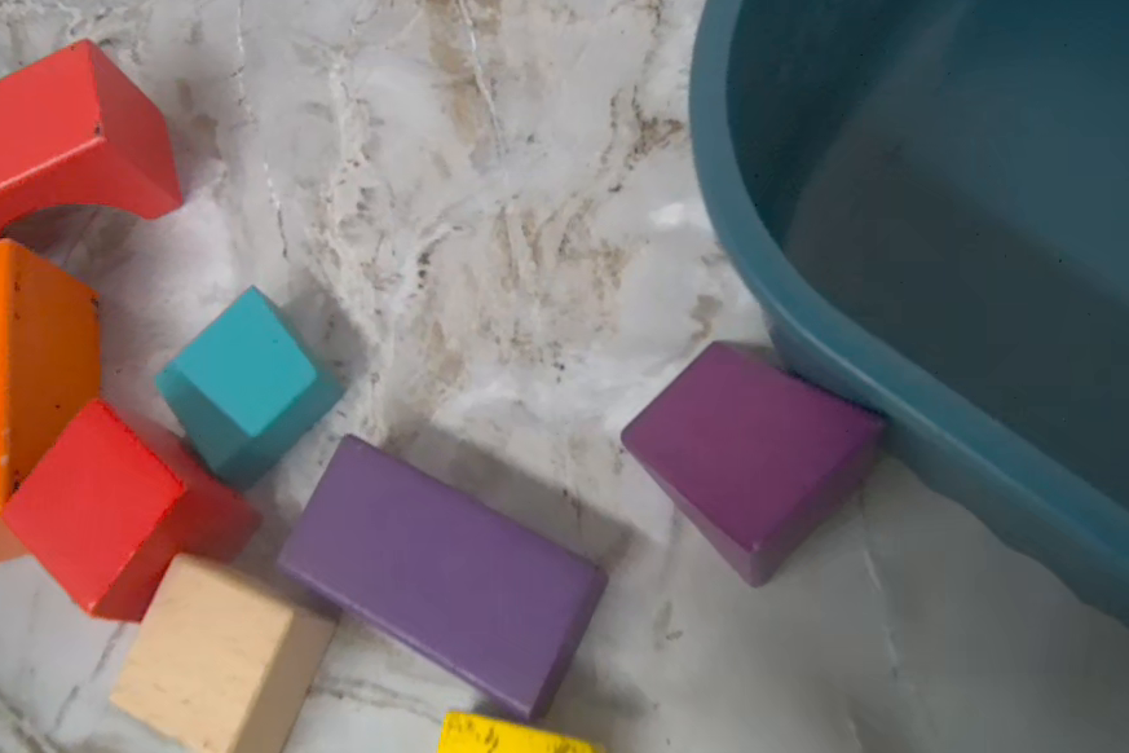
Would moving the purple wedge rightward in the camera view bring it horizontally closer to the purple bar?

no

For the purple bar to have a larger x coordinate than the purple wedge, which way must the x-axis increase across the image: right or left?

left

